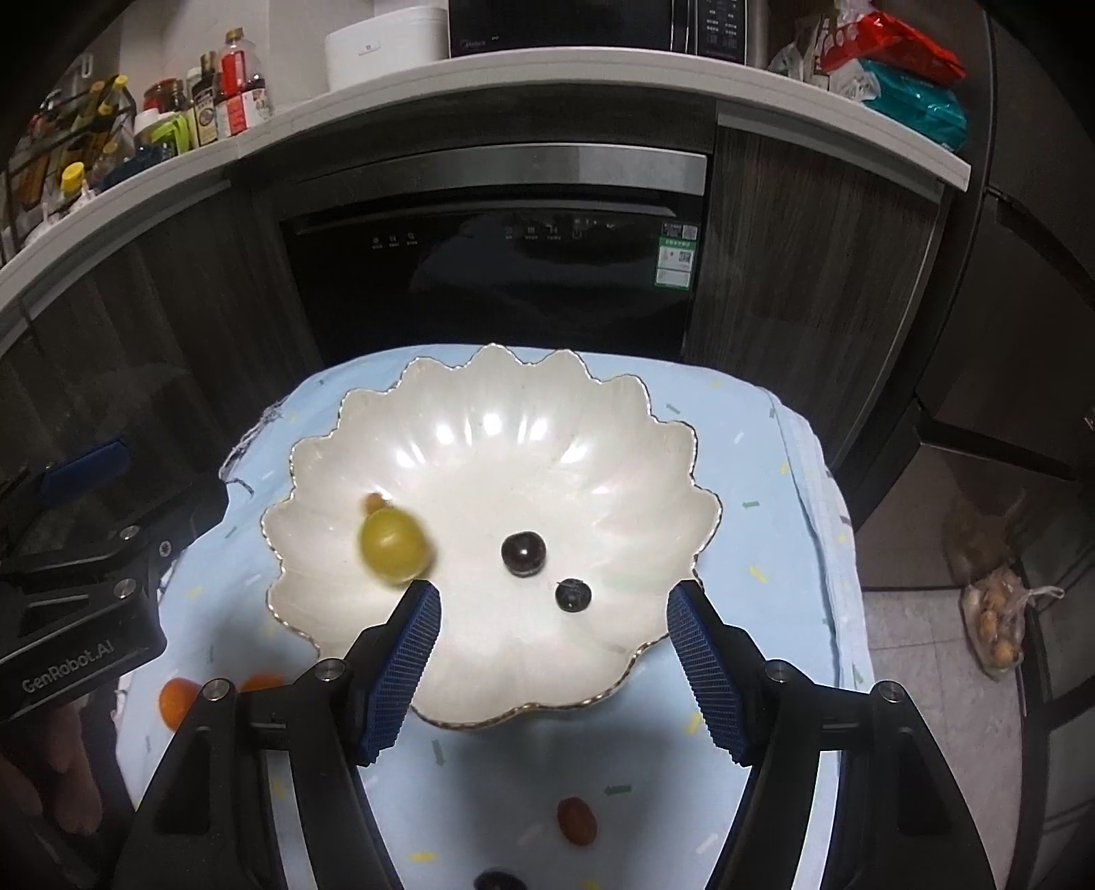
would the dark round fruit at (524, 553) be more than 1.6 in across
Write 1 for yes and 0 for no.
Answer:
0
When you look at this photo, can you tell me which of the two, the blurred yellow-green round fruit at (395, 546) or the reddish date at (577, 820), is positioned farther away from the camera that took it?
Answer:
the blurred yellow-green round fruit
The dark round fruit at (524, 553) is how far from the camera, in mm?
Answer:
254 mm
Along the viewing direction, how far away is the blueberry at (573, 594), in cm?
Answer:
24.4 cm
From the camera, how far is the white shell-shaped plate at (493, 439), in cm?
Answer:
33.7 cm
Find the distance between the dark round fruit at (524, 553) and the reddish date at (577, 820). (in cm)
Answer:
16.0 cm
